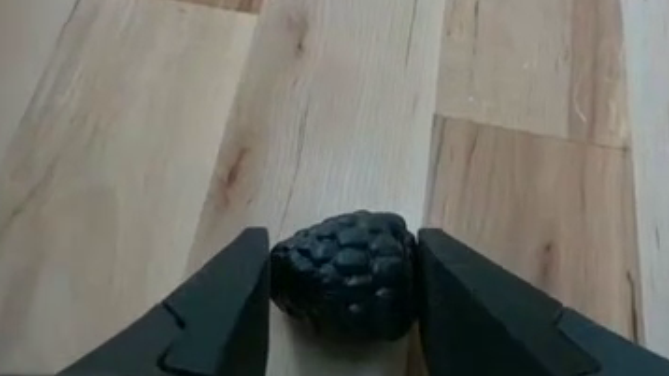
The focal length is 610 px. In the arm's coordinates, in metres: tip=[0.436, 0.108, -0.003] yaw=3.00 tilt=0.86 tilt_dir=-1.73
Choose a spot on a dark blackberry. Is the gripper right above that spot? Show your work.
Dark blackberry: at (346, 277)
Going straight down, the gripper lands at: (354, 261)
Error right in the picture ≈ -0.002 m
Error up in the picture ≈ -0.005 m
Picture right, in the arm's axes = (cos(yaw), sin(yaw)) = (cos(3.00), sin(3.00)) = (-0.990, 0.141)
Picture up, in the arm's axes = (-sin(yaw), cos(yaw)) = (-0.141, -0.990)
Move = error right * picture right + error up * picture up = -0.002 * (-0.990, 0.141) + (-0.005) * (-0.141, -0.990) = (0.003, 0.005) m
Target = tip + move = (0.436, 0.108) + (0.003, 0.005) = (0.439, 0.113) m
Length of the move = sqrt(0.003^2 + 0.005^2) = 0.006 m
Lined up (within 0.02 m)? 0.006 < 0.02, so yes
